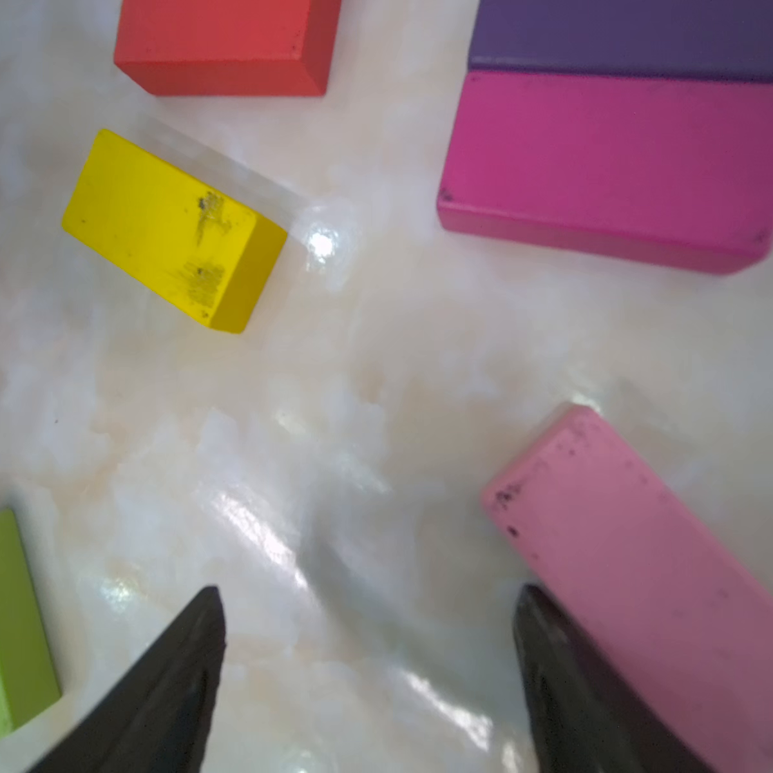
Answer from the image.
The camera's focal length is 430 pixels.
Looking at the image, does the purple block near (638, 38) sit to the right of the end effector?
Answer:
yes
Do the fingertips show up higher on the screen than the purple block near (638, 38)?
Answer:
No.
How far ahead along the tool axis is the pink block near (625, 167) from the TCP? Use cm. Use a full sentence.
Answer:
Only counting the approach direction, the pink block near (625, 167) is forward of the fingertip plane by 2.7 cm.
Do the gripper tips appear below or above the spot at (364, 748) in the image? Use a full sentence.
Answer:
In the image, the gripper tips are above the spot at (364, 748).
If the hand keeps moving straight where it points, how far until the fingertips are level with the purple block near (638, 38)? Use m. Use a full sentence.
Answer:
For the fingertips to be even with the purple block near (638, 38), the arm must advance 0.038 m.
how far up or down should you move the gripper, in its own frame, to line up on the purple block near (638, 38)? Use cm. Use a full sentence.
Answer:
The gripper's vertical error to the purple block near (638, 38), expressed in its own frame, is 10.4 cm up.
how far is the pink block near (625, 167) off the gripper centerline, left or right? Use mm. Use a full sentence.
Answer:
The lateral offset of the pink block near (625, 167) from the gripper fingertips is 48 mm to the right.
